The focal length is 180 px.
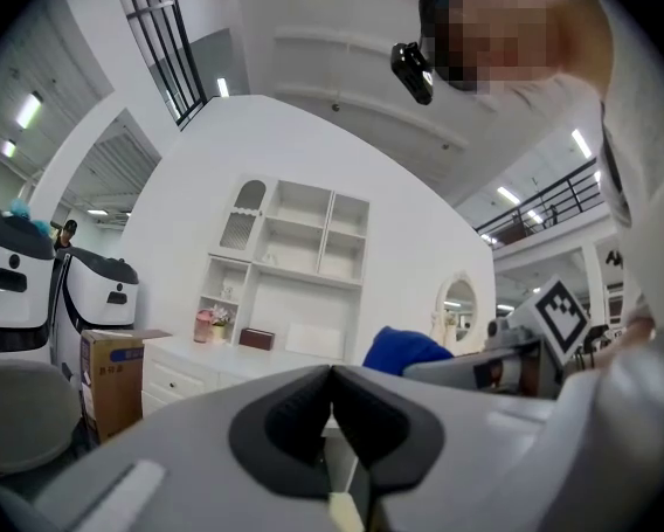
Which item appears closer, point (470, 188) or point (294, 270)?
point (294, 270)

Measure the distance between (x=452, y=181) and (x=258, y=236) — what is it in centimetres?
649.1

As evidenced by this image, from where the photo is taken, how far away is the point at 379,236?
1484 millimetres

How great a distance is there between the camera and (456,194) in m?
4.863

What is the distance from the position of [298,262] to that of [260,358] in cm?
72.1

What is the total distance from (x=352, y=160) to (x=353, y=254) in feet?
3.401

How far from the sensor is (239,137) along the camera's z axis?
1.563m

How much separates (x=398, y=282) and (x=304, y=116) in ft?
7.196

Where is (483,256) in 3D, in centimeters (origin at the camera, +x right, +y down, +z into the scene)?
(175.7, -13.4, 168.9)

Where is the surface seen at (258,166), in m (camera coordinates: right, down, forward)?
(-0.684, -0.953, 1.486)

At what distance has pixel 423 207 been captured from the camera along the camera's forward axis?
1.677 meters

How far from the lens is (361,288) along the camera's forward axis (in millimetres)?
1084

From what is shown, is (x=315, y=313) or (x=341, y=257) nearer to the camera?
(x=315, y=313)

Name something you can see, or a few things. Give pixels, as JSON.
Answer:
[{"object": "seat", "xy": [16, 414]}]

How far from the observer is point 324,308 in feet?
4.087

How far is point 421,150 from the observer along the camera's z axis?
181.76 inches

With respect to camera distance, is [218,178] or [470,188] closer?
[218,178]

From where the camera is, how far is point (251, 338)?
0.976 metres
